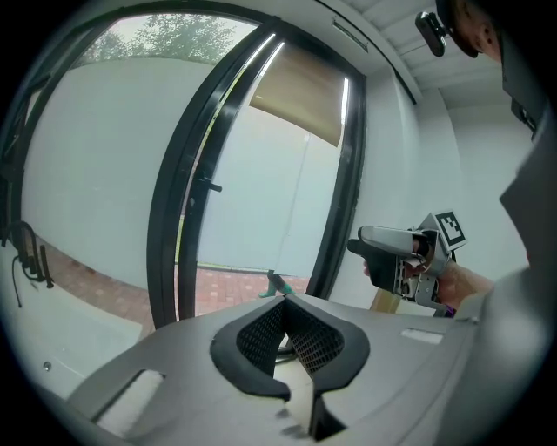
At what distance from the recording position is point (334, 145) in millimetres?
719

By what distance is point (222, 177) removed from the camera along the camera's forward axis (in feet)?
1.750

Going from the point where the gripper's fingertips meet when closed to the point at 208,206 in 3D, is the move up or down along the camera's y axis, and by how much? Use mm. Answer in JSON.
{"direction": "up", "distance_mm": 125}

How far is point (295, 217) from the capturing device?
0.684m

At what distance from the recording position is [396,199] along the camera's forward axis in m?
0.579

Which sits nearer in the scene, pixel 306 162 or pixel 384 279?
pixel 384 279

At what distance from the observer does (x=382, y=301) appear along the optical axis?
1.867ft

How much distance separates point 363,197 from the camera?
0.737 metres

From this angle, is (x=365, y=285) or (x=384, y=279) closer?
(x=384, y=279)

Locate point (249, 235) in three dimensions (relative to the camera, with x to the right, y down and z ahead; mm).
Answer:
(-146, 58, 608)

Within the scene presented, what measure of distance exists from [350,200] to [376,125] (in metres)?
0.610

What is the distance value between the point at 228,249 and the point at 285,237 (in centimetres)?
29.1

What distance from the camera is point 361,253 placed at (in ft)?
0.662

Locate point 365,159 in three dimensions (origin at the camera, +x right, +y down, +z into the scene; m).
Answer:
(0.576, -0.427, 0.742)

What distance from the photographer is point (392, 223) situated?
58.3 cm

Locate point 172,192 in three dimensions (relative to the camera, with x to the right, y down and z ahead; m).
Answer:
(-0.379, -0.110, 0.382)

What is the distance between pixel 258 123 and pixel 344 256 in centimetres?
90.0

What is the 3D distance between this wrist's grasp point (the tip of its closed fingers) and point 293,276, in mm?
676

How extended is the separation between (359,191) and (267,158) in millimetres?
600

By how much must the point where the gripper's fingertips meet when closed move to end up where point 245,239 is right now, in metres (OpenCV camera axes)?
(-0.170, 0.025, 0.494)

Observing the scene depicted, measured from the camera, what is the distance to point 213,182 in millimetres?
521

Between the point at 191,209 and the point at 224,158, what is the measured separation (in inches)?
10.49

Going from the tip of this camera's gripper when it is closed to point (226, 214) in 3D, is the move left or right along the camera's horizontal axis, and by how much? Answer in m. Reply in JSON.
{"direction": "left", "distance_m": 0.246}

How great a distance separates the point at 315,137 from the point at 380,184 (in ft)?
1.572

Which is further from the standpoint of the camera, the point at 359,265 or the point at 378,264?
the point at 359,265

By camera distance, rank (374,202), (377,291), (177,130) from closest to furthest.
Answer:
(177,130) → (377,291) → (374,202)

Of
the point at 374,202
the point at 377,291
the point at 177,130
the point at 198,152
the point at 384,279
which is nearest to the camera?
the point at 384,279
